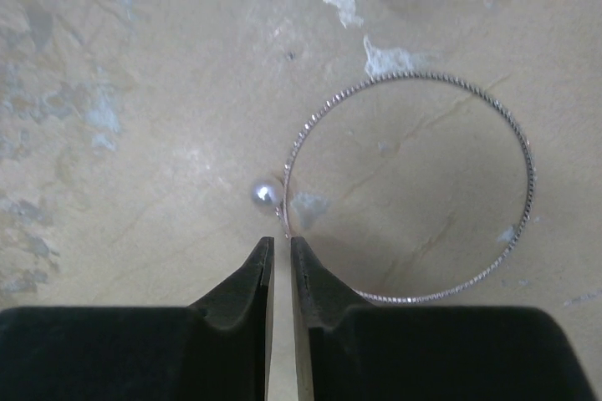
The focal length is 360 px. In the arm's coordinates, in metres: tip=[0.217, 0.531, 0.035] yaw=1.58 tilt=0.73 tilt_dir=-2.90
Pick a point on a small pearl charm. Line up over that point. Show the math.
Small pearl charm: pixel (267, 190)
Going straight down, the gripper lands at: (291, 230)
Gap right in the image ≈ -0.012 m
Gap up in the image ≈ 0.018 m
Image right, in the arm's axes = (cos(yaw), sin(yaw)) = (cos(1.58), sin(1.58)) = (-0.009, 1.000)
Image up, in the arm's axes = (-sin(yaw), cos(yaw)) = (-1.000, -0.009)
Move = gap right × image right + gap up × image up = -0.012 × (-0.009, 1.000) + 0.018 × (-1.000, -0.009) = (-0.018, -0.012) m
Target = tip + move = (0.217, 0.531) + (-0.018, -0.012) = (0.199, 0.519) m
Distance to move = √((-0.018)² + (-0.012)²) = 0.022 m
Already lined up (within 0.02 m)? 0.022 ≥ 0.02, so no
